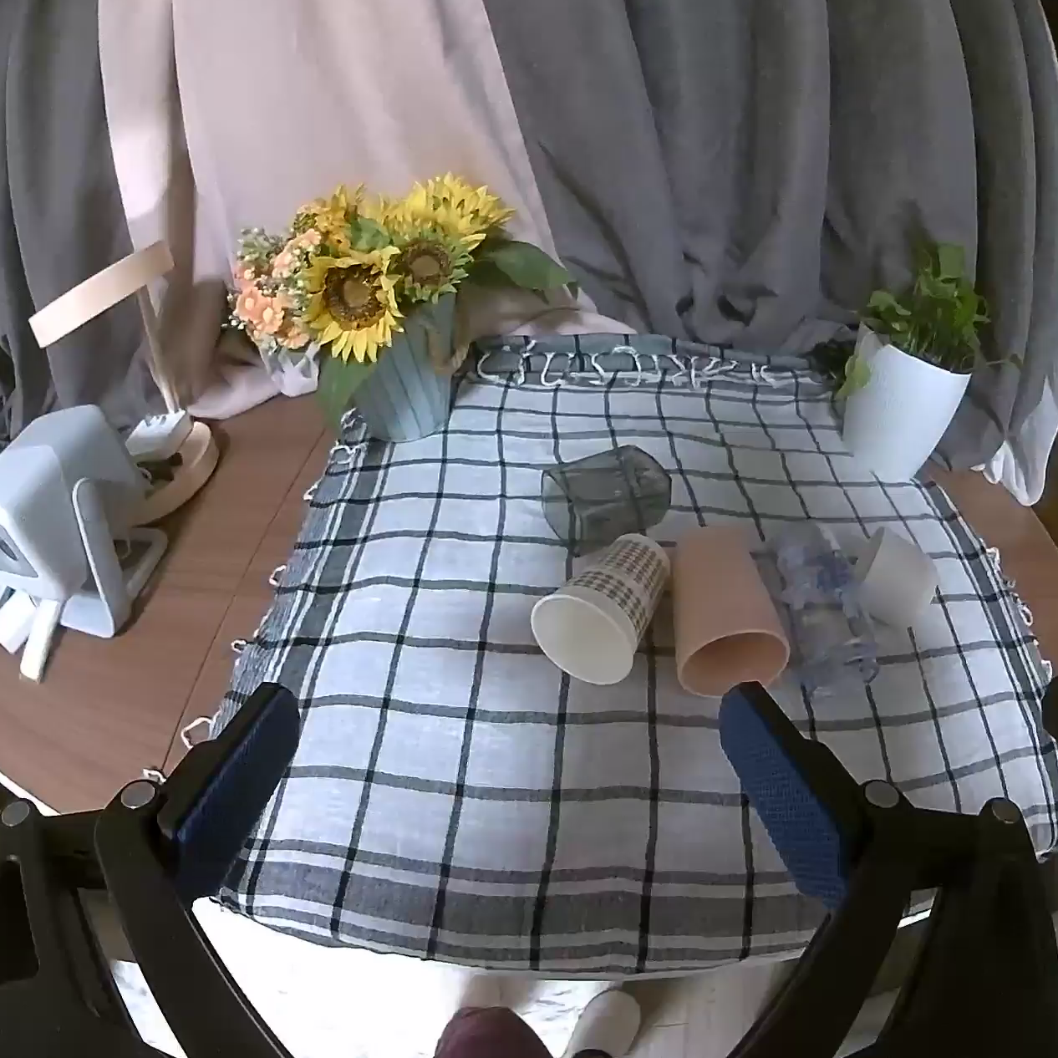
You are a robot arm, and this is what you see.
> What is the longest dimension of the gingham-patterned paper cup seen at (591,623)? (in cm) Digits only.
10.5
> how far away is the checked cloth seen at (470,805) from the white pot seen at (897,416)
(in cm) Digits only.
53.0
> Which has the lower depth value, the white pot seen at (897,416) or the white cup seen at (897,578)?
white cup
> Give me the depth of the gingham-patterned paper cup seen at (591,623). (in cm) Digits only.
30.6
